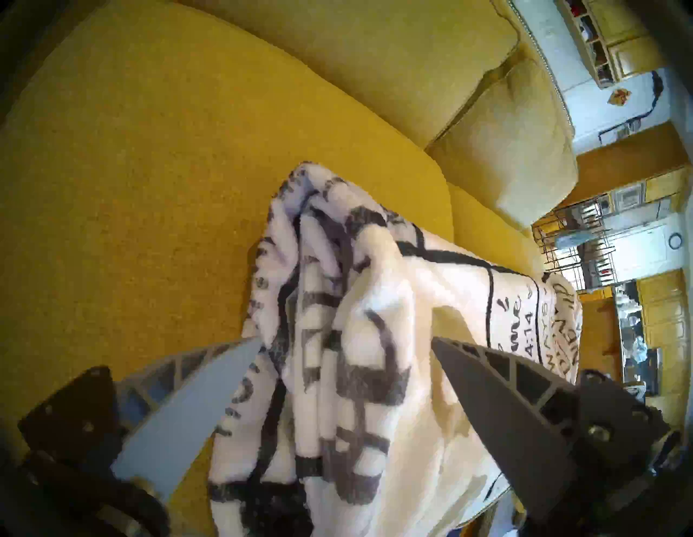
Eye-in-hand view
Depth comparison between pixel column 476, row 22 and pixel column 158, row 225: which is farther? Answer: It would be pixel column 476, row 22.
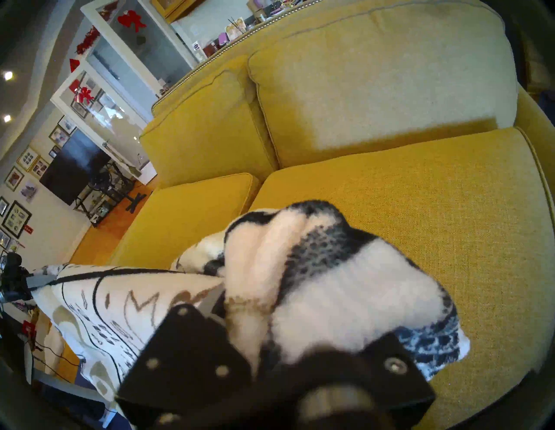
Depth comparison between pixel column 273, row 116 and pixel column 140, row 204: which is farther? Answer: It would be pixel column 140, row 204.
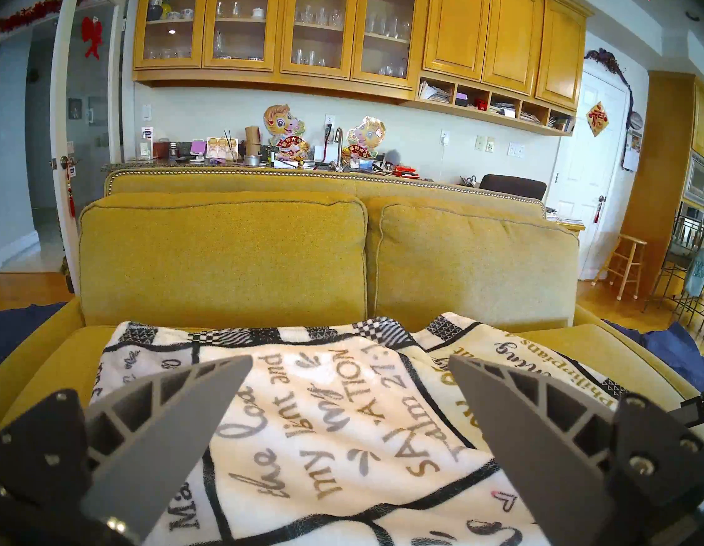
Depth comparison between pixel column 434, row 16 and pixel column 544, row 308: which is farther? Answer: It would be pixel column 434, row 16.
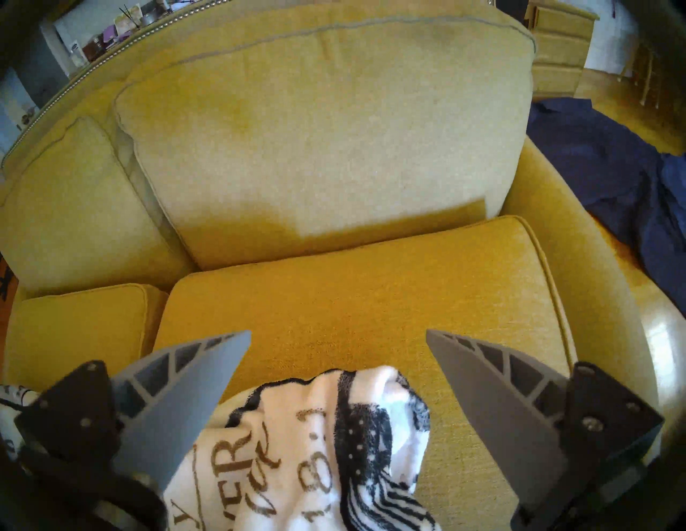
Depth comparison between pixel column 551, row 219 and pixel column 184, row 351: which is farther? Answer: It would be pixel column 551, row 219.
